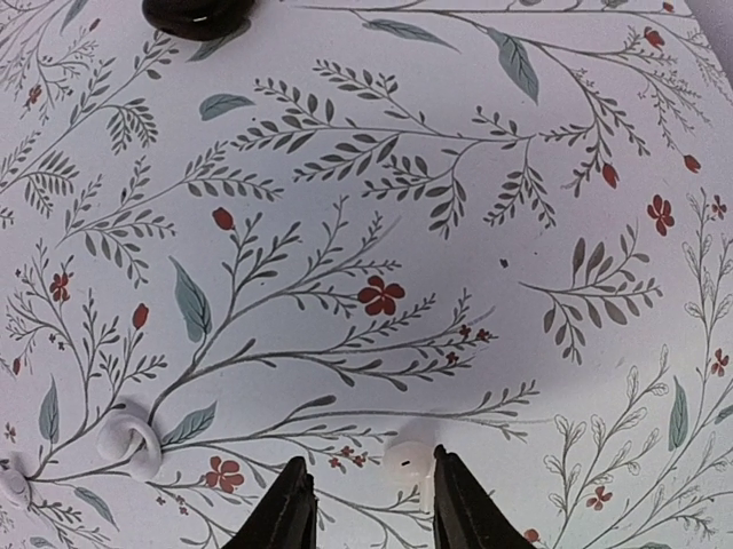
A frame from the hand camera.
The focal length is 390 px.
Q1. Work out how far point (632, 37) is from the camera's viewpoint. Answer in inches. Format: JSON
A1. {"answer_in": 5.7}

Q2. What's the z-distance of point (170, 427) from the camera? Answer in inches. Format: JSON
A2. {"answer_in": 5.0}

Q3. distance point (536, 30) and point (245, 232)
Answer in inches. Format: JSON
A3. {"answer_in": 6.1}

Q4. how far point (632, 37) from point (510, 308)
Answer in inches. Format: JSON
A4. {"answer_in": 6.3}

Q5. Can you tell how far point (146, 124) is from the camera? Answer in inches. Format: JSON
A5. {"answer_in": 5.5}

